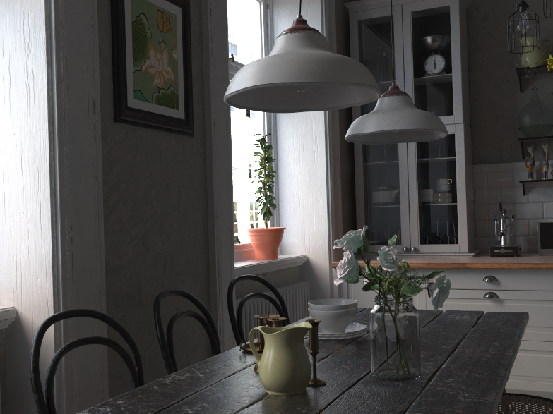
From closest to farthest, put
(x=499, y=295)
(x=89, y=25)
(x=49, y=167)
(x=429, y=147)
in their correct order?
1. (x=49, y=167)
2. (x=89, y=25)
3. (x=499, y=295)
4. (x=429, y=147)

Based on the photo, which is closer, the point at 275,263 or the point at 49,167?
the point at 49,167

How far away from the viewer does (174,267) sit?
103 inches

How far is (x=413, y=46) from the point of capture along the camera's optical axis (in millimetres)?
4482

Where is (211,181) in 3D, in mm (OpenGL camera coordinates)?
(-297, 116, -2865)

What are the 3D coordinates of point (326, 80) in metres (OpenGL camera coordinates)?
(0.11, 0.27, -1.33)

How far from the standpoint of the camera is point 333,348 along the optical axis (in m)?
2.08

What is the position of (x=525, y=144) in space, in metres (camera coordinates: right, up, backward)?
(1.81, 0.46, -4.53)

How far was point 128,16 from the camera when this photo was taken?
94.1 inches

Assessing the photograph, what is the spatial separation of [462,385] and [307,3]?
334 cm

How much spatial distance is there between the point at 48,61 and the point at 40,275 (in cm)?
69

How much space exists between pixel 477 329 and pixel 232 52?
32.0ft

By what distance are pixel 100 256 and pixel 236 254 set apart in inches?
68.2

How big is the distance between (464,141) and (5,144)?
3142 mm

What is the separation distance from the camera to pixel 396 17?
14.8 ft

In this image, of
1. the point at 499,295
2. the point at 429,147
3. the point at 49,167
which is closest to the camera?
the point at 49,167

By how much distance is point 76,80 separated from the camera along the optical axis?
6.88ft

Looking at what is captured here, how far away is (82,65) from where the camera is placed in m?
2.12

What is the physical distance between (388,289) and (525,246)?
3.16 m

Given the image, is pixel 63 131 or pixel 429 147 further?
pixel 429 147

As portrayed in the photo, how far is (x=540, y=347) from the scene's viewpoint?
3691 mm

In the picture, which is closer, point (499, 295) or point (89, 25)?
point (89, 25)

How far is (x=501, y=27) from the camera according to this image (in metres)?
4.60
